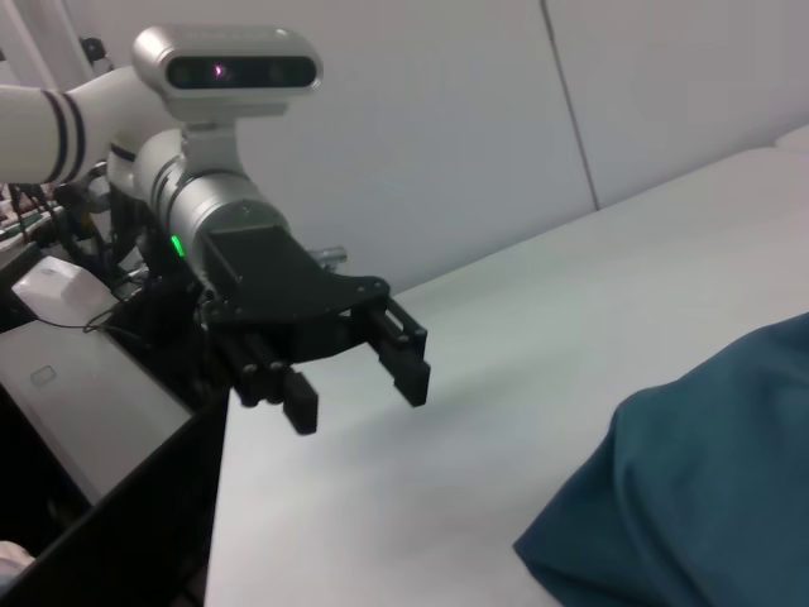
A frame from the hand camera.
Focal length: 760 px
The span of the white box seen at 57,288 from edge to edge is 16 centimetres.
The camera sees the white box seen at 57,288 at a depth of 164 centimetres.
